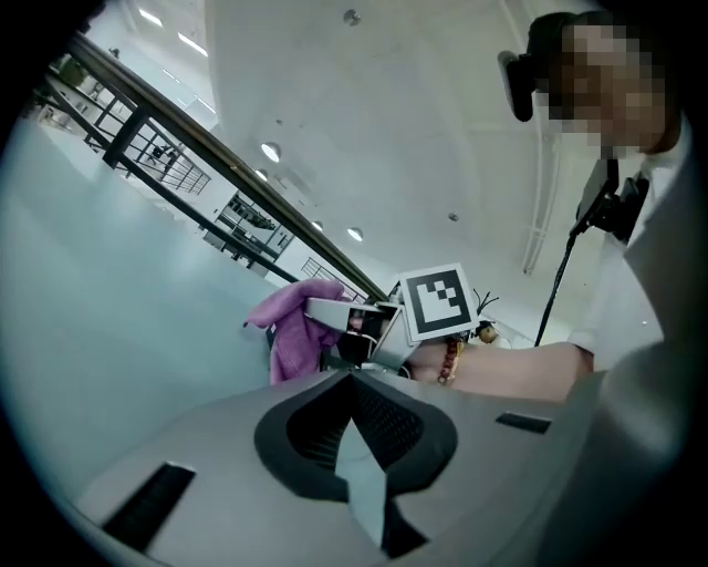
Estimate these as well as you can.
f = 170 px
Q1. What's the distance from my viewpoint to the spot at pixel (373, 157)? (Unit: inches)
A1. 117.0in

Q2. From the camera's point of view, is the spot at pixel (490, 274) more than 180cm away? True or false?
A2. True

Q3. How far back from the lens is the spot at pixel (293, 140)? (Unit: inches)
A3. 132.3in

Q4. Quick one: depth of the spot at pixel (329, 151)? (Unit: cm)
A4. 334.5cm

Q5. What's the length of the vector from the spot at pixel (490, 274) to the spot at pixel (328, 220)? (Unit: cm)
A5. 574.3cm

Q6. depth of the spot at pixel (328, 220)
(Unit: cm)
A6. 640.1cm

